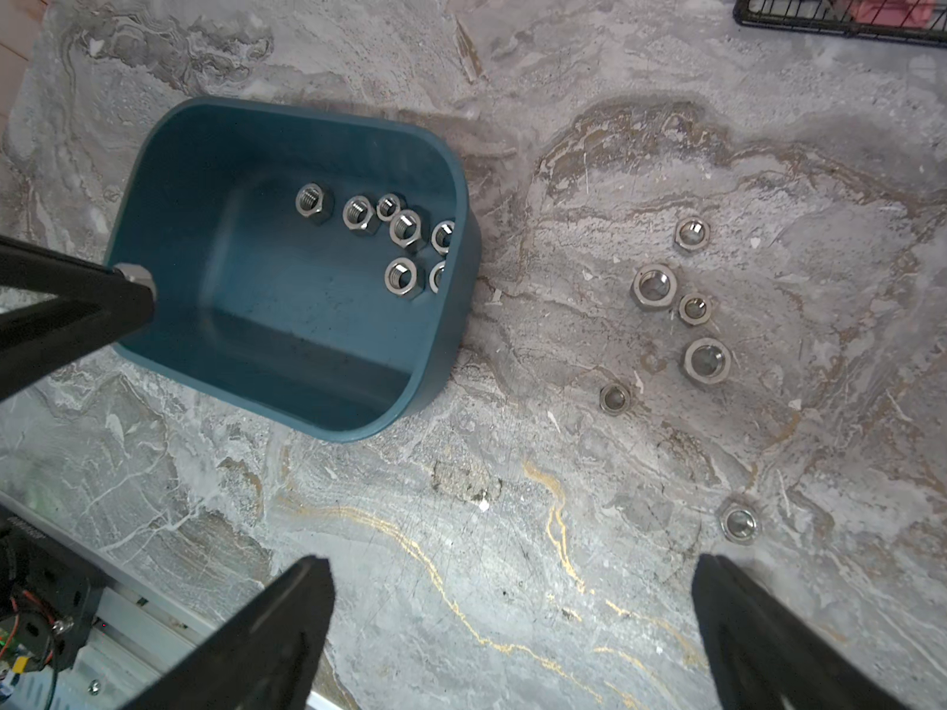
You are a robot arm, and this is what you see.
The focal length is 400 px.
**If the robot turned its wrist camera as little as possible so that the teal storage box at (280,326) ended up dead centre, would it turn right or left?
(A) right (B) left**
B

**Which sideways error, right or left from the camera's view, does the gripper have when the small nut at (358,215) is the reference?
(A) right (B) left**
A

